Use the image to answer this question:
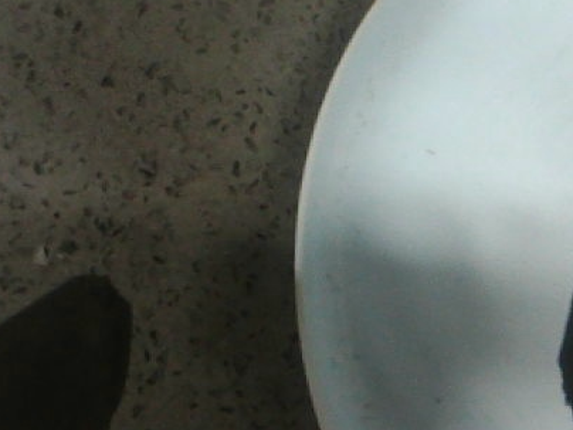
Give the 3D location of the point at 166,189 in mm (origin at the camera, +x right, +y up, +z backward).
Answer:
(-26, 6, -155)

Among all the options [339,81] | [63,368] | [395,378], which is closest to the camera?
[63,368]

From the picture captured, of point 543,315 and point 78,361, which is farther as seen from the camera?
point 543,315

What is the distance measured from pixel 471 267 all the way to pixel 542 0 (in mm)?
67

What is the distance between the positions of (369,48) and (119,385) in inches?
3.13

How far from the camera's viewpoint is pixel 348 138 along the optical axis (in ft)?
0.474

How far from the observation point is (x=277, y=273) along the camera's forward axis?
0.158 meters

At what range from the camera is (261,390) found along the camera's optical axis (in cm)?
15.7

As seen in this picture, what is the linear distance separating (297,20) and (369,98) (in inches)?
1.16

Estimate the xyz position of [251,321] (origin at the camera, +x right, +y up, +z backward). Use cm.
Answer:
(-0.8, -2.3, -15.7)

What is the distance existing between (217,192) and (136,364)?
0.040 meters

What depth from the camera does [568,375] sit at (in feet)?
0.357

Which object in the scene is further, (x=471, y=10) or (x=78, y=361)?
(x=471, y=10)

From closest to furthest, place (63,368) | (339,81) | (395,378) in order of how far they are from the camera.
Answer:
(63,368)
(339,81)
(395,378)

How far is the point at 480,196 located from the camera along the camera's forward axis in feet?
0.538

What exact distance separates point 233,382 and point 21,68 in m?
0.081

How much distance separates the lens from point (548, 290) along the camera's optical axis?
0.544 feet

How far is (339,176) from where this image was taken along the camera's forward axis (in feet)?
0.476

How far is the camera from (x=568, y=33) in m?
0.167

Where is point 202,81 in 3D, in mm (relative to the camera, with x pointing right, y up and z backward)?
(-19, 30, -158)

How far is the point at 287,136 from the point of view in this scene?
159mm

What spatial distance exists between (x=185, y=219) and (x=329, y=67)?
0.048m

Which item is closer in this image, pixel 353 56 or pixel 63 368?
pixel 63 368
